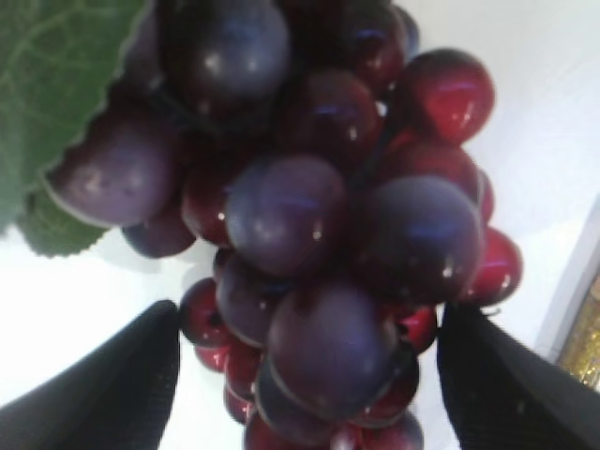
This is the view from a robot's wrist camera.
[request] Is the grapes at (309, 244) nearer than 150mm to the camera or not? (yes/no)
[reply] Yes.
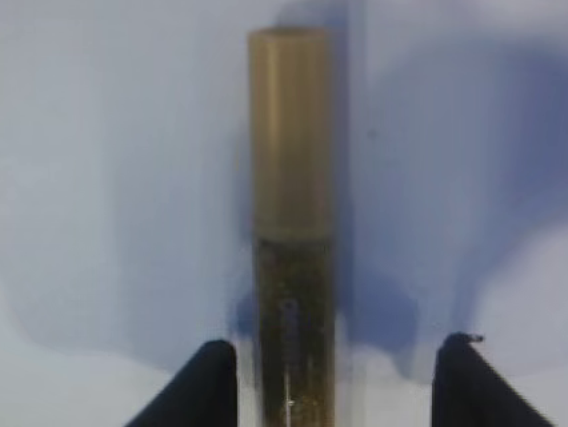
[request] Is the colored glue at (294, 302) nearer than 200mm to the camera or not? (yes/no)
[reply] Yes.
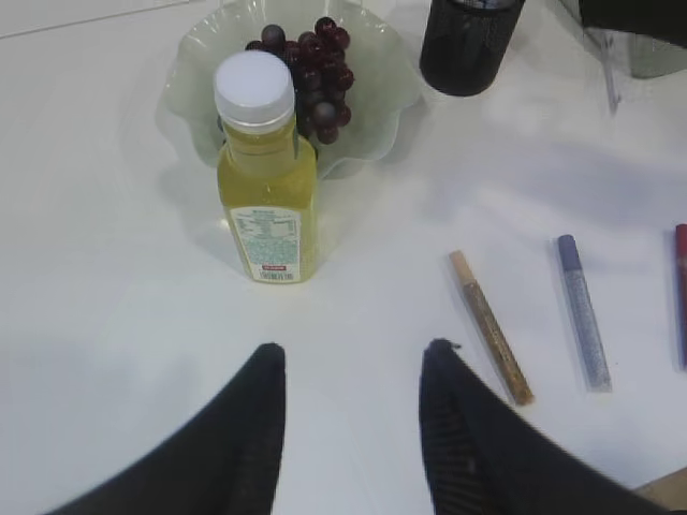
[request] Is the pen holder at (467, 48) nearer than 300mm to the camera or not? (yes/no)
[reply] No.
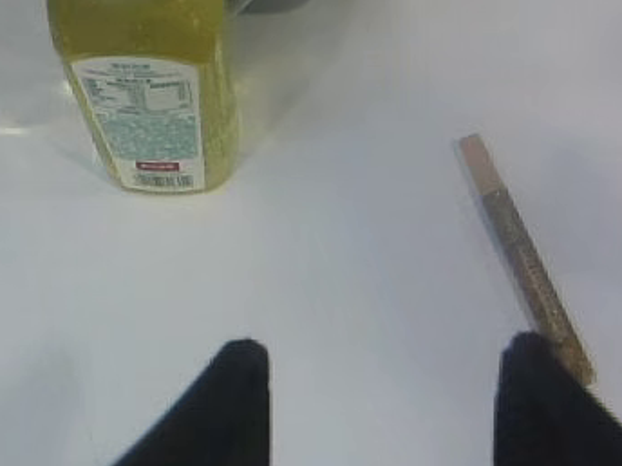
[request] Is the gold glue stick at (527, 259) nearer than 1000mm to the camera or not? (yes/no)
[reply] Yes.
